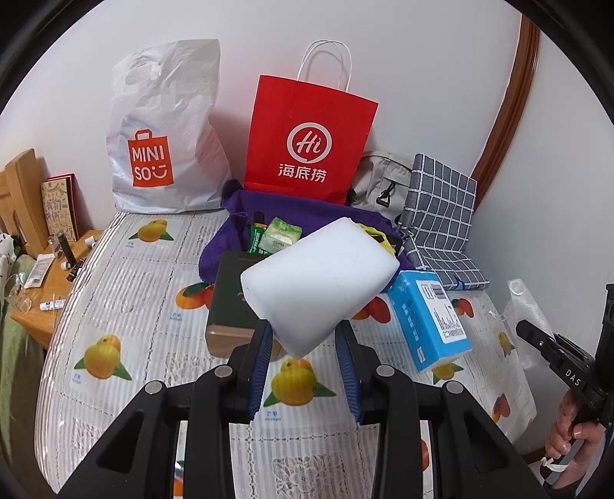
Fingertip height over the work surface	158 mm
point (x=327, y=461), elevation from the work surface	0 mm
